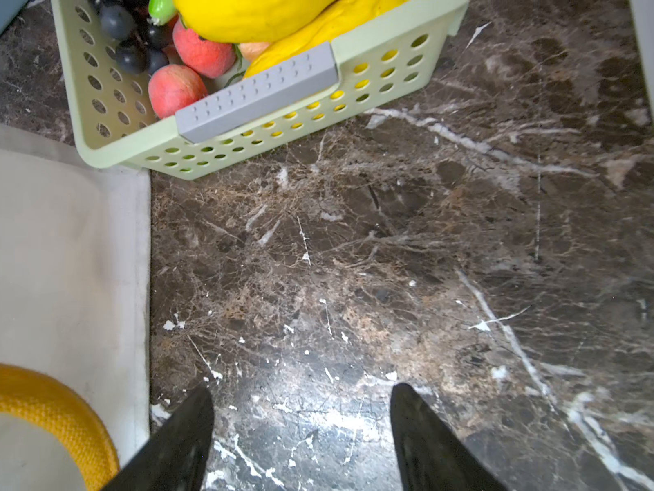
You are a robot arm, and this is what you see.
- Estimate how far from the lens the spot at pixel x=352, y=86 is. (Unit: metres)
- 0.155 m or so.
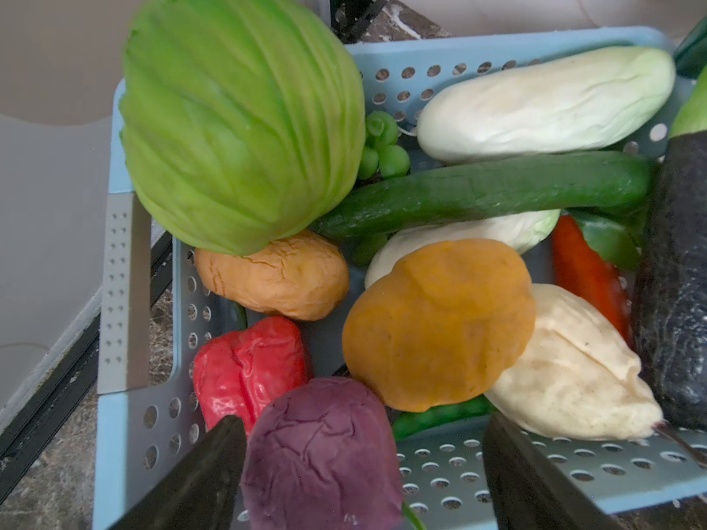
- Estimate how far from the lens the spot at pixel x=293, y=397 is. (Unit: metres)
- 0.109 m or so.
